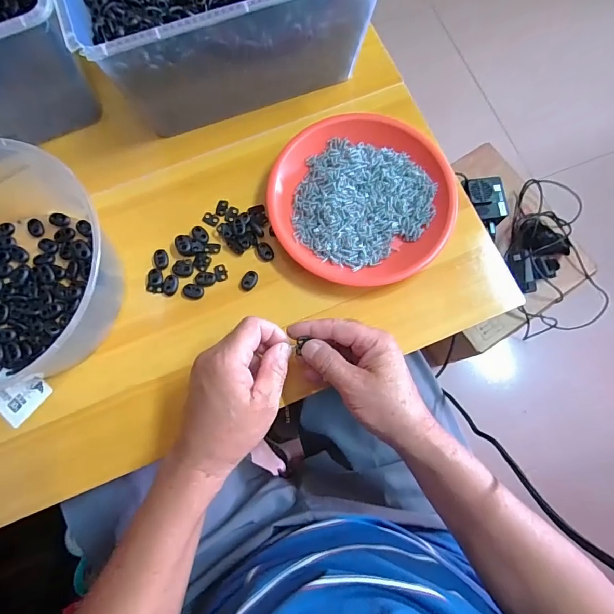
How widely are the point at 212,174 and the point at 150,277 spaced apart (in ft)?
0.446

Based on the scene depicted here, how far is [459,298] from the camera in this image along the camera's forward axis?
420 mm

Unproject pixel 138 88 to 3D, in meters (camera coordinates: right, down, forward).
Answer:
(-0.167, -0.217, 0.394)

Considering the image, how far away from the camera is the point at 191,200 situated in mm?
442

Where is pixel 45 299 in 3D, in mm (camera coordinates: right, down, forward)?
(-271, -8, 412)

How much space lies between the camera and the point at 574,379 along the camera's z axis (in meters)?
0.968

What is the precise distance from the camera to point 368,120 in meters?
0.440

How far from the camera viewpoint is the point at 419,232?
428mm

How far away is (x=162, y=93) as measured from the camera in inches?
16.29

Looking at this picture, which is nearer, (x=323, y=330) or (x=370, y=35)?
(x=323, y=330)

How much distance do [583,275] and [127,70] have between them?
0.760 m

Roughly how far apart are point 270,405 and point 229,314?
0.448ft

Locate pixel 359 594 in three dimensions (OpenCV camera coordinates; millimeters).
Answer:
(38, 205, 283)

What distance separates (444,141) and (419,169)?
94.0 cm

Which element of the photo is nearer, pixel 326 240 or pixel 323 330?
pixel 323 330

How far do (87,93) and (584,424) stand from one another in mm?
1172

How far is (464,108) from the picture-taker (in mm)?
1171

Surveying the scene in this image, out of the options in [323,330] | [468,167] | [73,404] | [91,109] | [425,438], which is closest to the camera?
[425,438]

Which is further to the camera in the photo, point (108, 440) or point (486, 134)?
point (486, 134)

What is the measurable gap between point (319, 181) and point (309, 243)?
7.1 centimetres

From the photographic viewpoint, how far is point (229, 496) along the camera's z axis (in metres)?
0.467

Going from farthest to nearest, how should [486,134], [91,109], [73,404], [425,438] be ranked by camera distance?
[486,134] → [91,109] → [73,404] → [425,438]

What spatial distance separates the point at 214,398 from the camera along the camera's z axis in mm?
305
